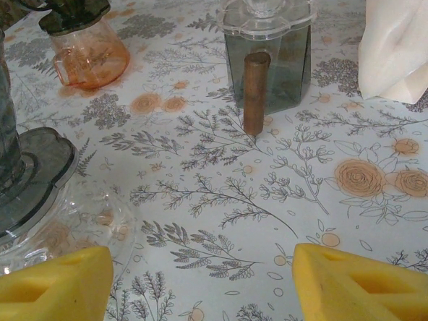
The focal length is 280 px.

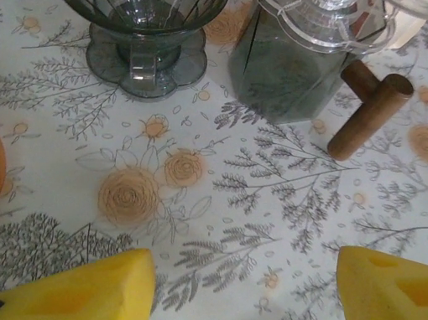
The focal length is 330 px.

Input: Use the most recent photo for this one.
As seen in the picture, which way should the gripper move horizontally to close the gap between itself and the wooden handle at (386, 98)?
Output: right
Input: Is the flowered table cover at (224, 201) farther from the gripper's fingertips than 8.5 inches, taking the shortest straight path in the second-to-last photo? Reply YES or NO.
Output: NO
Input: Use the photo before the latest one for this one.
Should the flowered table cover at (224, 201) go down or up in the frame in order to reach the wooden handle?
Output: up
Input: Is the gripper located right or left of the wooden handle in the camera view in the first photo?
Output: left
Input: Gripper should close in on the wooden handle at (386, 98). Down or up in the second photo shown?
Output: up
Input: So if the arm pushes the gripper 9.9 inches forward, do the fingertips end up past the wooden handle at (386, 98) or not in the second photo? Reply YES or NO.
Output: YES
